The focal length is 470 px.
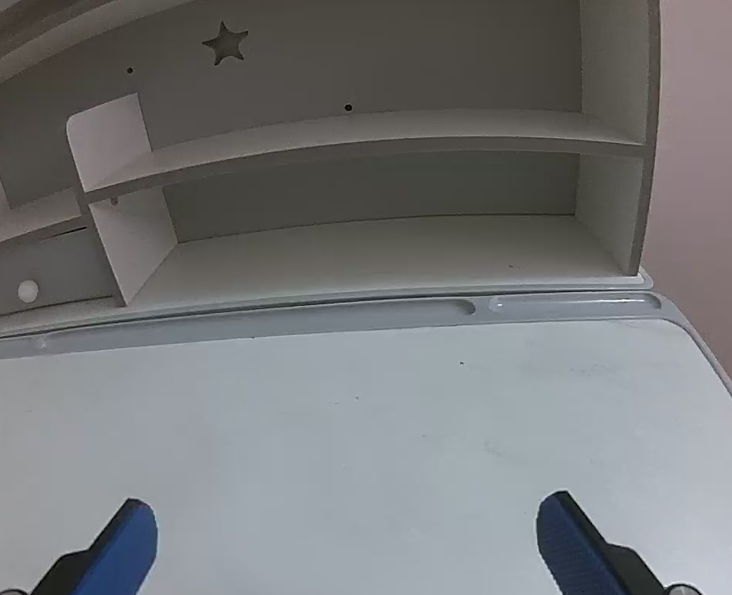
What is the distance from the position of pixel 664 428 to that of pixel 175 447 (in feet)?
0.981

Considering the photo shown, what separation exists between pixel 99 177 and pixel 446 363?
0.356 metres

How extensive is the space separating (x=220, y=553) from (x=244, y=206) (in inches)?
16.16

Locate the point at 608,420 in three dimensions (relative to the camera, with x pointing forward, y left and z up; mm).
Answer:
(245, -144, -67)

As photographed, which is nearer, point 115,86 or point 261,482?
point 261,482

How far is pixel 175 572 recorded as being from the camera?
18.8 centimetres

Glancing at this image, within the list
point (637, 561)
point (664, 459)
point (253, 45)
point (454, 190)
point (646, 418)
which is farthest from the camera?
point (454, 190)

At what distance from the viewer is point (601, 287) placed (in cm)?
37.1

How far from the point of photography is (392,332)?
34.3cm

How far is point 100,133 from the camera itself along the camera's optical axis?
38.9cm

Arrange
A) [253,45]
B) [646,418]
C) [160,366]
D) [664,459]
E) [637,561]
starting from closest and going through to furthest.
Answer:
1. [637,561]
2. [664,459]
3. [646,418]
4. [160,366]
5. [253,45]

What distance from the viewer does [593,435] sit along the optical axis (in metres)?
0.238

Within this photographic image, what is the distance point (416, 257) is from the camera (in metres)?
0.442

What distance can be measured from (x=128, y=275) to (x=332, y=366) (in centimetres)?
25.9

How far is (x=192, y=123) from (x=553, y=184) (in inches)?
15.91

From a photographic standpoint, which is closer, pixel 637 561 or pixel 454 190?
pixel 637 561

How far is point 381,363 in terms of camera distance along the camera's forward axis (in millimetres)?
314

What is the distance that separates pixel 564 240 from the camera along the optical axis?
45.3 cm

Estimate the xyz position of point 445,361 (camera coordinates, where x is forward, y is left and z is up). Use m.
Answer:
(0.309, -0.053, -0.042)

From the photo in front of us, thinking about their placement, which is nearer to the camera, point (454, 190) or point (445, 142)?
point (445, 142)

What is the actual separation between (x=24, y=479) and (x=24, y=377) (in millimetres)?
146

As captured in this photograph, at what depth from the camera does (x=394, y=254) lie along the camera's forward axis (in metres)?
0.453

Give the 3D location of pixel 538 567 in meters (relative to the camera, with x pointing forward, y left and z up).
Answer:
(0.175, -0.079, -0.117)
